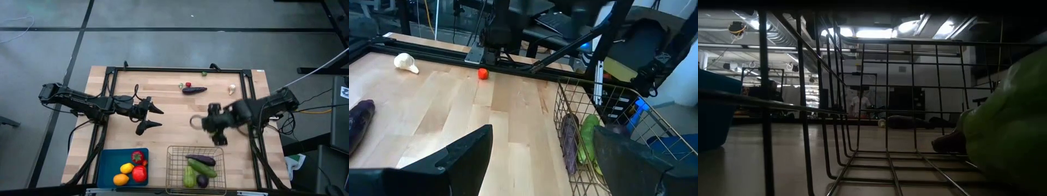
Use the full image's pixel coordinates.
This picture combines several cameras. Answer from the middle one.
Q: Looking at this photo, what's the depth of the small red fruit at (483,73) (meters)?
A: 0.571 m
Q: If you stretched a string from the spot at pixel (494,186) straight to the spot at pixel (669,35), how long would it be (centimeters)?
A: 115.8 cm
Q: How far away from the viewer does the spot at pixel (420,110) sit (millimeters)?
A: 421 mm
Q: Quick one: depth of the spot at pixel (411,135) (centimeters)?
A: 36.2 cm
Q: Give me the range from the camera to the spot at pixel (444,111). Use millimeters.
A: 433 mm
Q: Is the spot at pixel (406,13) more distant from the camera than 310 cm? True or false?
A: false
